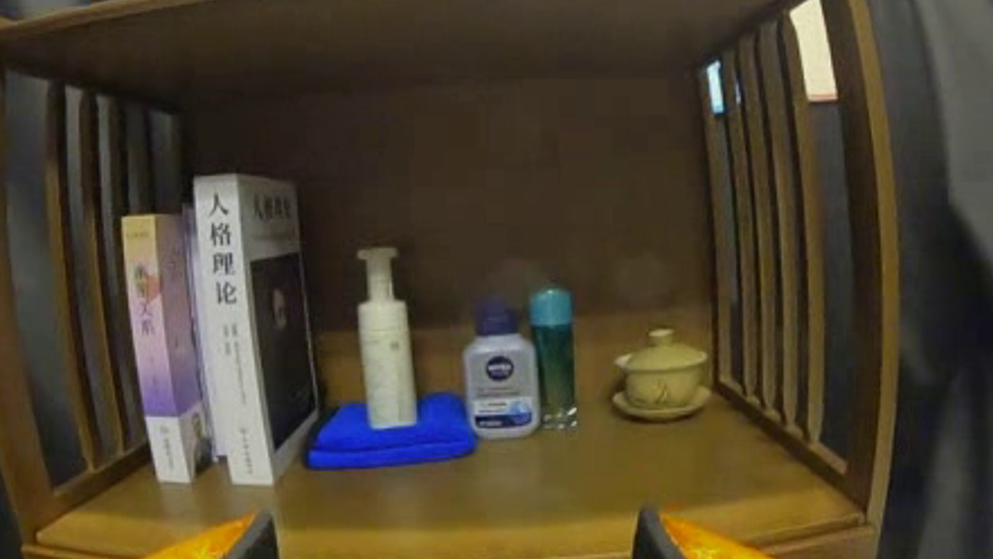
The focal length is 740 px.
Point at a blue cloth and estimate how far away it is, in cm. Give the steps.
Position in the image: (435, 438)
Edges: (311, 441), (468, 423)
Apparent size = √((468 - 311)² + (441 - 423)²) = 158 px
Physical size ≈ 12.6 cm
Depth = focal length · physical size / apparent size = 740 · 12.6 / 158 = 59.0 cm
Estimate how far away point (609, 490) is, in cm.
46.9
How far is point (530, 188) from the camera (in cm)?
71.2
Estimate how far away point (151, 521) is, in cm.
43.9
